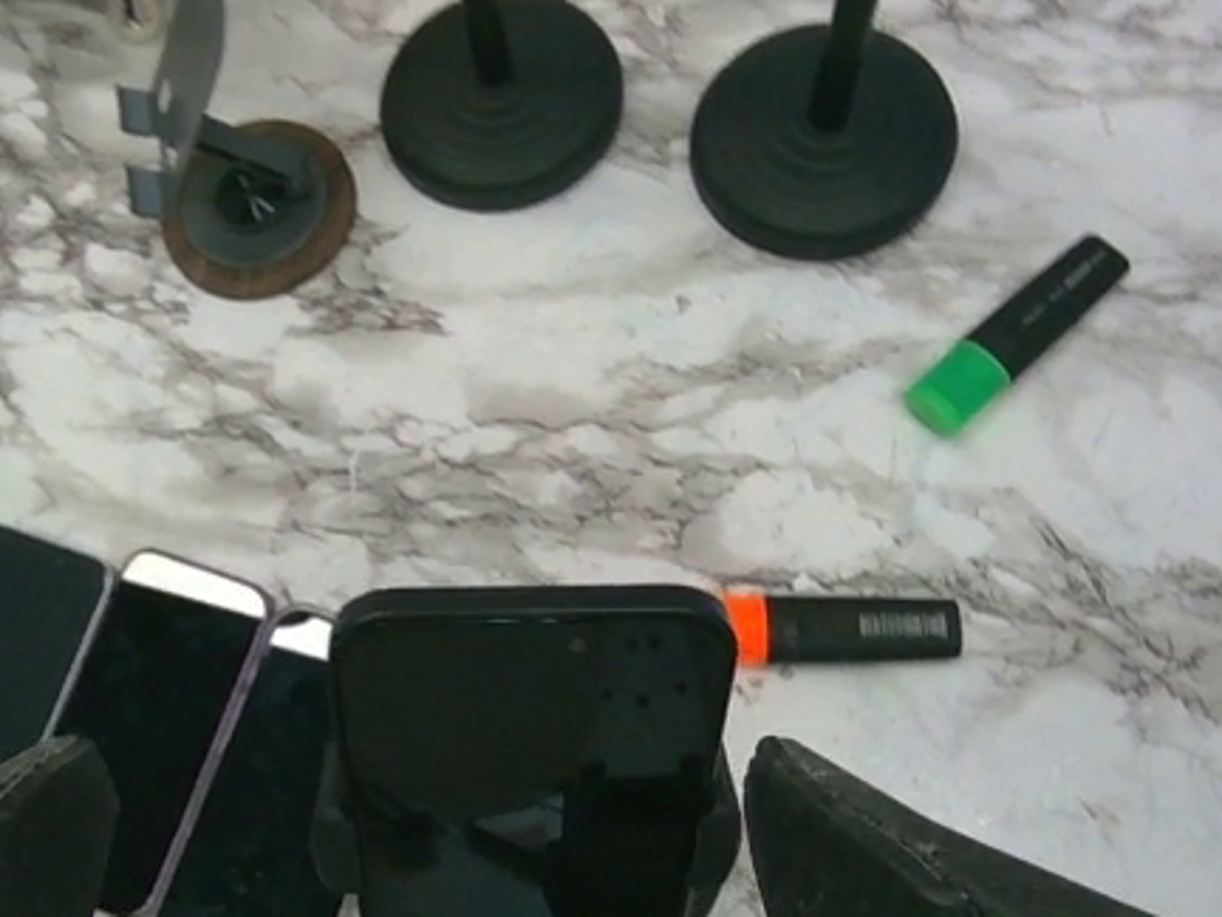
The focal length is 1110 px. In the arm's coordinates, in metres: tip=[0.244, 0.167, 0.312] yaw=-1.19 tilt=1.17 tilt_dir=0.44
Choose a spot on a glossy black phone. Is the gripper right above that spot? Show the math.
Glossy black phone: pixel (527, 731)
Spot straight below the gripper: (492, 827)
Error right in the image ≈ 0.009 m
Error up in the image ≈ 0.016 m
Image right, in the arm's axes = (cos(yaw), sin(yaw)) = (cos(-1.19), sin(-1.19)) = (0.372, -0.928)
Image up, in the arm's axes = (-sin(yaw), cos(yaw)) = (0.928, 0.372)
Move = error right * image right + error up * image up = 0.009 * (0.372, -0.928) + 0.016 * (0.928, 0.372) = (0.018, -0.002) m
New position = tip + move = (0.244, 0.167) + (0.018, -0.002) = (0.262, 0.165) m
Length of the move = sqrt(0.018^2 + (-0.002)^2) = 0.018 m
Lined up (within 0.02 m)? 0.018 < 0.02, so yes
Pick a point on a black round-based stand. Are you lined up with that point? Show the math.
Black round-based stand: pixel (824, 145)
Spot straight below the gripper: (492, 827)
Error right in the image ≈ 0.126 m
Error up in the image ≈ 0.301 m
Image right, in the arm's axes = (cos(yaw), sin(yaw)) = (cos(-1.19), sin(-1.19)) = (0.372, -0.928)
Image up, in the arm's axes = (-sin(yaw), cos(yaw)) = (0.928, 0.372)
Move = error right * image right + error up * image up = 0.126 * (0.372, -0.928) + 0.301 * (0.928, 0.372) = (0.326, -0.005) m
New position = tip + move = (0.244, 0.167) + (0.326, -0.005) = (0.570, 0.162) m
Length of the move = sqrt(0.326^2 + (-0.005)^2) = 0.326 m
Lined up (within 0.02 m)? 0.326 >= 0.02, so no
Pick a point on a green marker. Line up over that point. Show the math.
Green marker: pixel (1042, 312)
Spot straight below the gripper: (492, 827)
Error right in the image ≈ 0.202 m
Error up in the image ≈ 0.217 m
Image right, in the arm's axes = (cos(yaw), sin(yaw)) = (cos(-1.19), sin(-1.19)) = (0.372, -0.928)
Image up, in the arm's axes = (-sin(yaw), cos(yaw)) = (0.928, 0.372)
Move = error right * image right + error up * image up = 0.202 * (0.372, -0.928) + 0.217 * (0.928, 0.372) = (0.277, -0.107) m
New position = tip + move = (0.244, 0.167) + (0.277, -0.107) = (0.521, 0.060) m
Length of the move = sqrt(0.277^2 + (-0.107)^2) = 0.297 m
Already lined up (within 0.02 m)? 0.297 >= 0.02, so no
